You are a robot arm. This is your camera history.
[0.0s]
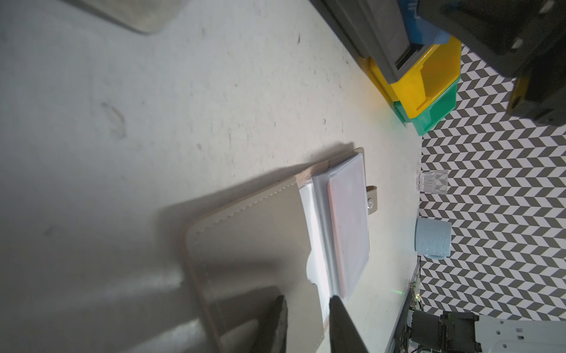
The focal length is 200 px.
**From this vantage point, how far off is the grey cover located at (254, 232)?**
Approx. 3.5 inches.

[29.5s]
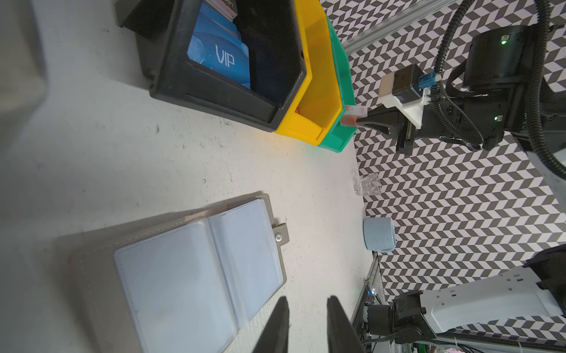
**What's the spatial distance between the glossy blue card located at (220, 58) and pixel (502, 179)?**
Approx. 32.3 inches.

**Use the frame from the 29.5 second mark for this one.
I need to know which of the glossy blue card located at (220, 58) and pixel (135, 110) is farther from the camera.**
The glossy blue card located at (220, 58).

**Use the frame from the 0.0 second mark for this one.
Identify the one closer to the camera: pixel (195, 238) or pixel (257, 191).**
Pixel (195, 238).

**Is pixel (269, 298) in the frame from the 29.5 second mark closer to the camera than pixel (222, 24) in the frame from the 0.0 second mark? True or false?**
False.

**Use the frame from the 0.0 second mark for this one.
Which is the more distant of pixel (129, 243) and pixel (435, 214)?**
Pixel (435, 214).

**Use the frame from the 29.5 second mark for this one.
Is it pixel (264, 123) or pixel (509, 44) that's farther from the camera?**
Pixel (509, 44).

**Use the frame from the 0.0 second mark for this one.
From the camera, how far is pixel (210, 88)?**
Approx. 2.7 inches.

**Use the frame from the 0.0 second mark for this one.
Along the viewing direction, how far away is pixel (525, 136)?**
Approx. 22.0 inches.

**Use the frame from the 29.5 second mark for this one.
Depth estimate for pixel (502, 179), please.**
Approx. 24.0 inches.

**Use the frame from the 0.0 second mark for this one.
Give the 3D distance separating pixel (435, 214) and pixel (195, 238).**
Approx. 31.6 inches.

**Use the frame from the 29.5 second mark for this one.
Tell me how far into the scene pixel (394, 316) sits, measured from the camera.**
Approx. 17.9 inches.

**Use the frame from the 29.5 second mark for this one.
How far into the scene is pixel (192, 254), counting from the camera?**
Approx. 5.7 inches.

